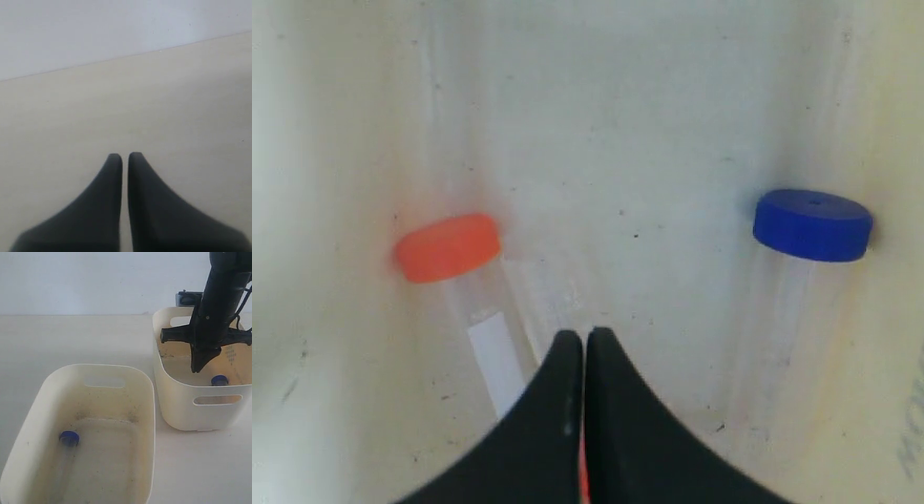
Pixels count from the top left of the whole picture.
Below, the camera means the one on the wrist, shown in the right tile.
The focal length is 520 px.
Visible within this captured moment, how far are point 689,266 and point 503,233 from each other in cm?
7.1

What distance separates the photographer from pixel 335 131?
0.487 feet

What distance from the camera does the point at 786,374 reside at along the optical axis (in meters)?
0.201

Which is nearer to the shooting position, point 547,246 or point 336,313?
point 336,313

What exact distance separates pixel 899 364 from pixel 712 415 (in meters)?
0.080

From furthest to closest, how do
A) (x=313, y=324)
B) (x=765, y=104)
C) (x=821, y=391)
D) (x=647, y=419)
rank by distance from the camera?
(x=821, y=391)
(x=765, y=104)
(x=313, y=324)
(x=647, y=419)

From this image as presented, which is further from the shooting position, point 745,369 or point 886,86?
point 745,369

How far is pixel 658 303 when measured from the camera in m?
0.198

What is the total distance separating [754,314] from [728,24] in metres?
0.103

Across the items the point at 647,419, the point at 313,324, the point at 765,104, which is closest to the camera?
the point at 647,419

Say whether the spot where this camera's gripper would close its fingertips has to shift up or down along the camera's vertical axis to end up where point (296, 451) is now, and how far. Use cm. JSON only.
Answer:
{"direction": "down", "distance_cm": 2.7}

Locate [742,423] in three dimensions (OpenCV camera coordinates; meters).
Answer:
(0.063, 0.078, 0.211)

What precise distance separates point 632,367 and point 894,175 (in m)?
0.111

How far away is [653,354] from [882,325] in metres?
0.081

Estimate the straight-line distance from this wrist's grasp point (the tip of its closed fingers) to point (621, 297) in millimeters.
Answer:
81

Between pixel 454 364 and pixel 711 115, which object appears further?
pixel 454 364

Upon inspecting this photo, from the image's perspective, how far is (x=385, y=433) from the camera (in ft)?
0.616

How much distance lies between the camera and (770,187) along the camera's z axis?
0.181m

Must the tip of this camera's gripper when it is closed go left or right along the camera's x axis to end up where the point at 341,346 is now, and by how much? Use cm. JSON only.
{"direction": "left", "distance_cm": 7.3}

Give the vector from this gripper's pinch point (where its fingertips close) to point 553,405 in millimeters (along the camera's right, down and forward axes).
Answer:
(-5, -4, -37)

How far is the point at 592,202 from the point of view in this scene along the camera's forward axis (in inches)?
7.44

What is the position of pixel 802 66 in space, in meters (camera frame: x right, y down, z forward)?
(0.069, -0.053, 0.168)

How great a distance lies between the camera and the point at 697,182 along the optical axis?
0.601 feet

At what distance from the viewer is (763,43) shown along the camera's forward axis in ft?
0.549

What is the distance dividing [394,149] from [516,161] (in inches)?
1.67

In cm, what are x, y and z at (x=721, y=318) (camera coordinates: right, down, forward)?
(5.2, 3.4, 19.8)

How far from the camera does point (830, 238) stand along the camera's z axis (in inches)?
6.17
